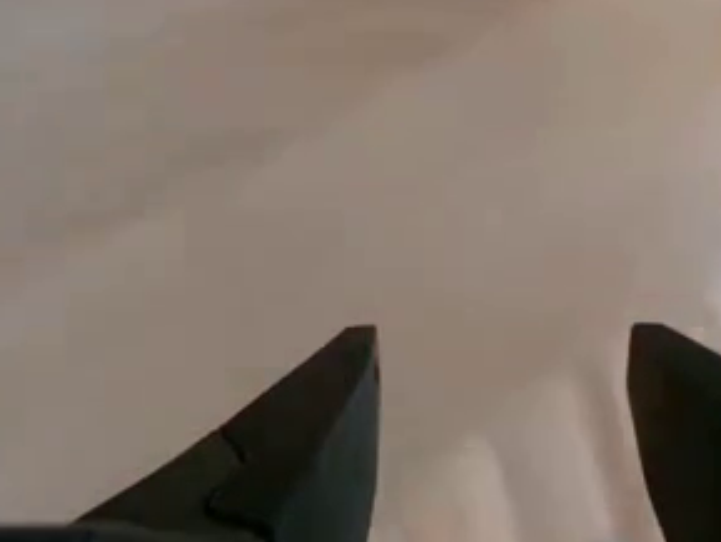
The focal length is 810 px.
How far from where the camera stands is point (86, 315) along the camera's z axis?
162mm

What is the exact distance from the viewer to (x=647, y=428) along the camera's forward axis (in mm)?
96

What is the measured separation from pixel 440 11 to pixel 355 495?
11.8 centimetres

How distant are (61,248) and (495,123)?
0.095 metres

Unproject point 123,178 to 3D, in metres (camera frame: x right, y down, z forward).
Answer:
(-0.046, -0.019, 0.164)

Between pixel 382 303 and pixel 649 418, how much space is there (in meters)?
0.088

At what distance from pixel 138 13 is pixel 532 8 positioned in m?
0.086

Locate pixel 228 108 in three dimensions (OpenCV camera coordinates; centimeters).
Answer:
(-2.7, -3.4, 16.8)

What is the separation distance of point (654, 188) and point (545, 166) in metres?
0.030

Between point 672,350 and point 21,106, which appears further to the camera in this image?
point 21,106

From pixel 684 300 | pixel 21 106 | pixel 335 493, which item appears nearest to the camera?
pixel 335 493

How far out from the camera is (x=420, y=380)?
0.583 feet

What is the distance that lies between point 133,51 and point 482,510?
0.129 m

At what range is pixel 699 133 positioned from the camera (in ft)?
0.633

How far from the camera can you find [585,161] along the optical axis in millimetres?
186

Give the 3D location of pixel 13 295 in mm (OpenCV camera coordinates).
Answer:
(-65, 4, 159)

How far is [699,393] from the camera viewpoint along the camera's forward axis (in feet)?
0.264

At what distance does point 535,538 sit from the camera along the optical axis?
201 mm

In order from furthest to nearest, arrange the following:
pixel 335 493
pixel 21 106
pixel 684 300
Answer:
pixel 684 300 → pixel 21 106 → pixel 335 493

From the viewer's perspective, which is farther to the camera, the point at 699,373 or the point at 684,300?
the point at 684,300

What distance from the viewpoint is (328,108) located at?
173 millimetres

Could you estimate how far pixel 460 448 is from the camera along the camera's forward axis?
0.591ft
